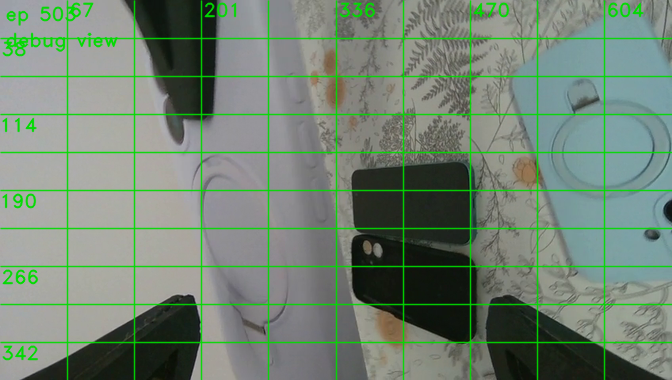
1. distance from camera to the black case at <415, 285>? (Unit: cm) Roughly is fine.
approximately 33cm
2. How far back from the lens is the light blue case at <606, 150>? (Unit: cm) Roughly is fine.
approximately 20cm
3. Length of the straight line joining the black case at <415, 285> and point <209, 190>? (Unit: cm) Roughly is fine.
approximately 26cm
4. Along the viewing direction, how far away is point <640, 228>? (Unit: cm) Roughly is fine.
approximately 19cm
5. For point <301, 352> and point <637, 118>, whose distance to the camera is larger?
point <637, 118>
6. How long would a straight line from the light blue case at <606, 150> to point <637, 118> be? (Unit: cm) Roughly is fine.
approximately 2cm
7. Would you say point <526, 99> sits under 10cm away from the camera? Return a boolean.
false
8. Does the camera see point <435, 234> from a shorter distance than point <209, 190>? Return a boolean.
false
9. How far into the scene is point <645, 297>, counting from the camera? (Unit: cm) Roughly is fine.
approximately 20cm
